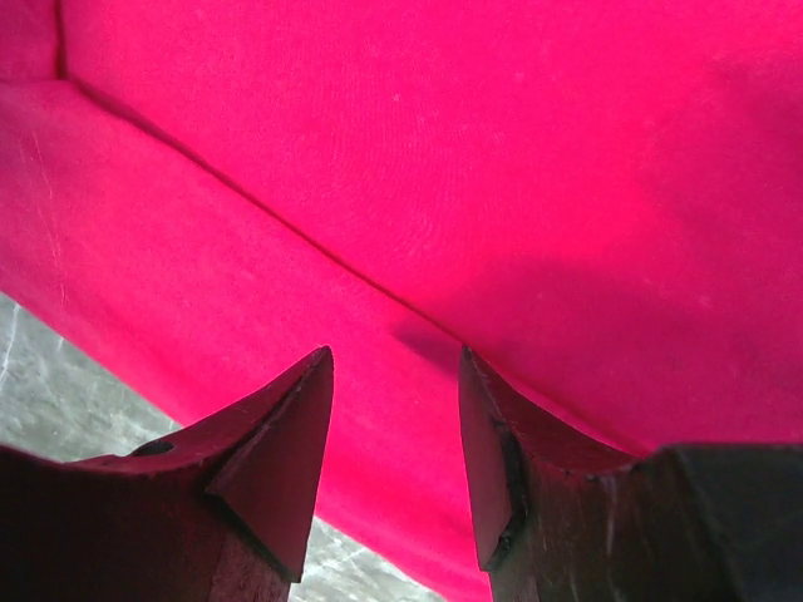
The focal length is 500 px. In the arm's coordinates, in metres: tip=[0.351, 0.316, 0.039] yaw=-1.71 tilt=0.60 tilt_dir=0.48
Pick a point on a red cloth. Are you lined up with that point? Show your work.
Red cloth: pixel (556, 187)
Where the gripper would land, going straight down: (409, 342)
Offset right in the image ≈ 0.040 m
Offset up in the image ≈ 0.052 m
Image right, in the arm's axes = (cos(yaw), sin(yaw)) = (cos(-1.71), sin(-1.71)) = (-0.139, -0.990)
Image up, in the arm's axes = (-sin(yaw), cos(yaw)) = (0.990, -0.139)
Move = offset right * image right + offset up * image up = 0.040 * (-0.139, -0.990) + 0.052 * (0.990, -0.139) = (0.046, -0.047) m
Target = tip + move = (0.351, 0.316) + (0.046, -0.047) = (0.397, 0.269) m
Distance to move = sqrt(0.046^2 + (-0.047)^2) = 0.066 m
Lined up (within 0.02 m)? 0.066 >= 0.02, so no
